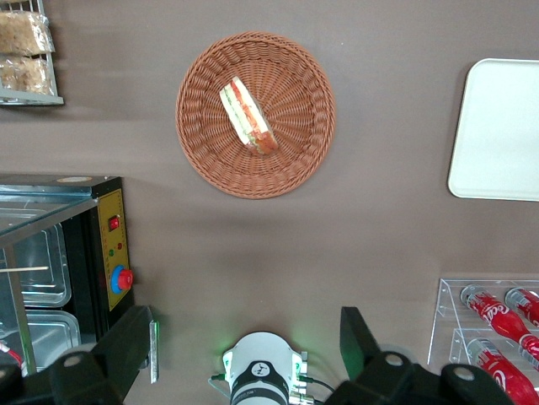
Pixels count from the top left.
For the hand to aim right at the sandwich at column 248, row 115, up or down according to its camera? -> up
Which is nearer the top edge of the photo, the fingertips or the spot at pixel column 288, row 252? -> the spot at pixel column 288, row 252
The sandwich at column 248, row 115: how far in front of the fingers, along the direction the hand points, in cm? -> 41.2 cm
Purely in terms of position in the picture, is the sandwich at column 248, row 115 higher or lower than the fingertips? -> higher
